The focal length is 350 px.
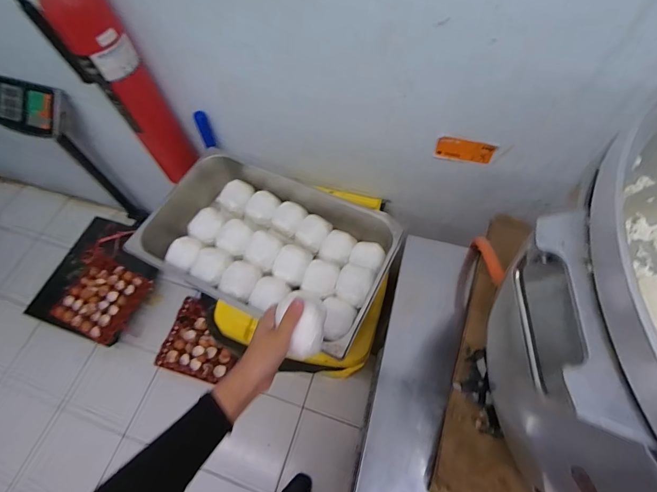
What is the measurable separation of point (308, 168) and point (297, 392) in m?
0.860

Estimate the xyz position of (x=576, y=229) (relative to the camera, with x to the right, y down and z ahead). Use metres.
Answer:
(0.163, -0.011, 0.238)

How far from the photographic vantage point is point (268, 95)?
83.4 cm

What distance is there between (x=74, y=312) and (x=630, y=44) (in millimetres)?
1804

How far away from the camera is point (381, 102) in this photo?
0.772 meters

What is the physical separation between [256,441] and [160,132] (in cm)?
108.9

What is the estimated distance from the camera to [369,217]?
0.807 m

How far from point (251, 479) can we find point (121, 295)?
2.861 ft

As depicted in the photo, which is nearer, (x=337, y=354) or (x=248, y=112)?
(x=337, y=354)

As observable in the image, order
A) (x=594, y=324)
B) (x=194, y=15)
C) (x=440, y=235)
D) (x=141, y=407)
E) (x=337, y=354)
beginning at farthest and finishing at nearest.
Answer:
(x=141, y=407) > (x=440, y=235) > (x=194, y=15) > (x=337, y=354) > (x=594, y=324)

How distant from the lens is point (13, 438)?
4.395 feet

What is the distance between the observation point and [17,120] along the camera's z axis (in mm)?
1074

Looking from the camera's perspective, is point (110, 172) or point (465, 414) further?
point (110, 172)

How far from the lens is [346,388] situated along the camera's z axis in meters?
1.323

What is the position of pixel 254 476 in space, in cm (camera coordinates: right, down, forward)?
(-26.3, 81.1, 122.7)

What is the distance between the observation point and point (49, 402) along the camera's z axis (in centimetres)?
141.6

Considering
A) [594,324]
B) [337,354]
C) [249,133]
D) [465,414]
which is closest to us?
[594,324]

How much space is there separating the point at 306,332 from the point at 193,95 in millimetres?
708

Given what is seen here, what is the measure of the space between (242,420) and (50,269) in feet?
4.443

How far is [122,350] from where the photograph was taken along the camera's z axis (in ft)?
4.820

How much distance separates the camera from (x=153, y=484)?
37.5 centimetres

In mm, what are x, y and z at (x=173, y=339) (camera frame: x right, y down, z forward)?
(-629, 378, 1410)

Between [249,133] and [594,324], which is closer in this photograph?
[594,324]
